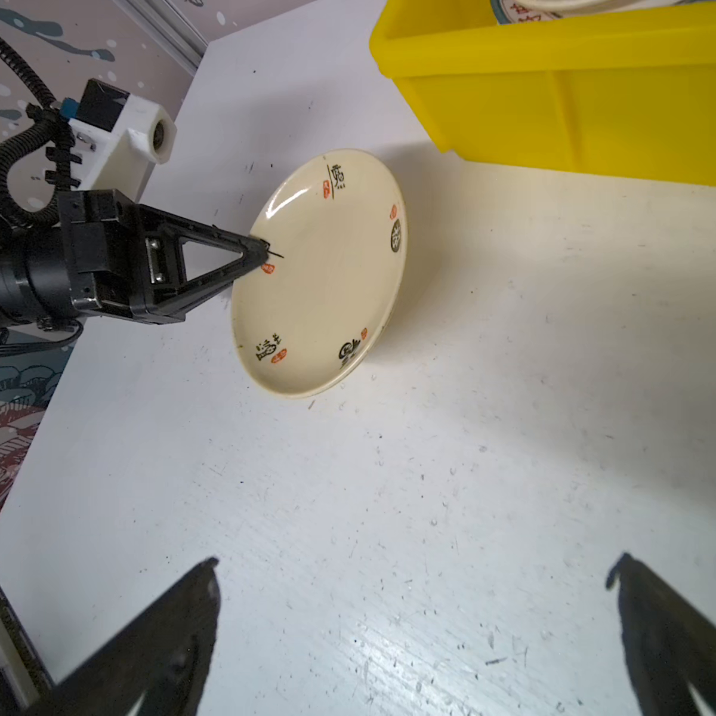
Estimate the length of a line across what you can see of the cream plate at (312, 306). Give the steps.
Physical size ≈ 16.4 cm
Edges: (280, 395), (360, 151)
Apparent size = √((360 - 280)² + (395 - 151)²) = 257 px
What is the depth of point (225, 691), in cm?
26.6
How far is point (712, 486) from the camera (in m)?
0.177
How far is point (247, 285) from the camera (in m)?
0.310
